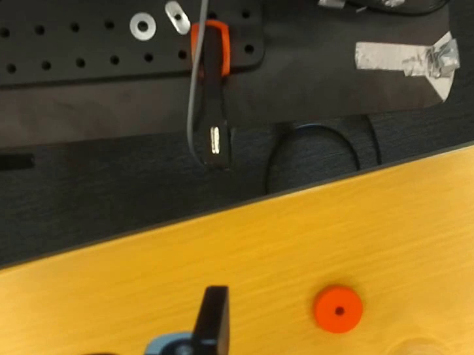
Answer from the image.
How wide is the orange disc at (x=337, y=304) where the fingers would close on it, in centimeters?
3.7 cm
